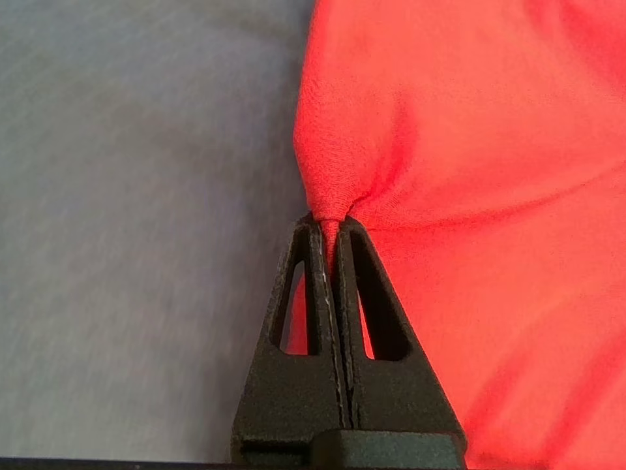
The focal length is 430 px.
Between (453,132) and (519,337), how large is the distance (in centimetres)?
8.9

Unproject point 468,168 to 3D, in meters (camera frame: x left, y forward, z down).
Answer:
(-0.061, 0.176, -0.027)

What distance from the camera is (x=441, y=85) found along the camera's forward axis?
179mm

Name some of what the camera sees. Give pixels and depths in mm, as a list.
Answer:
- red cloth (457,195): 173 mm

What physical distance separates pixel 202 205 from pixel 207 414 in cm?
8.3

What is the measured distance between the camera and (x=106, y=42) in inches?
6.32

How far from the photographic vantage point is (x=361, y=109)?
0.15 meters

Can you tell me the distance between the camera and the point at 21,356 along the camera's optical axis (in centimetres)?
15.0

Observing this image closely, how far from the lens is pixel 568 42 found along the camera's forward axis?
0.20 m

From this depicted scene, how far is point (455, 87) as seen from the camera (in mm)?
181

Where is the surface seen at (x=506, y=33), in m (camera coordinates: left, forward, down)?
(-0.083, 0.192, -0.087)

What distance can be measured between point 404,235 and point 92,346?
0.13 meters

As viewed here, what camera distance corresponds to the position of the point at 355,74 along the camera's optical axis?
0.16 m

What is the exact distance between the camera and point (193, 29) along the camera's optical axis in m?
0.17

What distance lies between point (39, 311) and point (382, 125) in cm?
14.4
